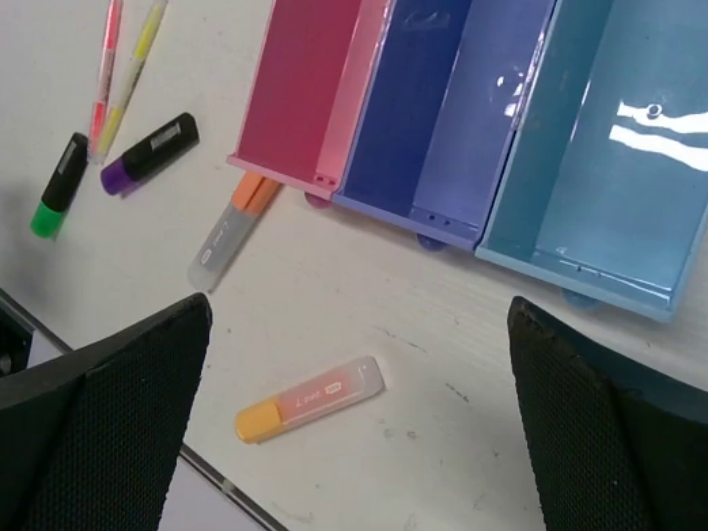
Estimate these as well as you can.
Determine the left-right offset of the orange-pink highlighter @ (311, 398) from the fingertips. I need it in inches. Left 1.4 inches.
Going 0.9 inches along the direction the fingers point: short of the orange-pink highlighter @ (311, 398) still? Yes.
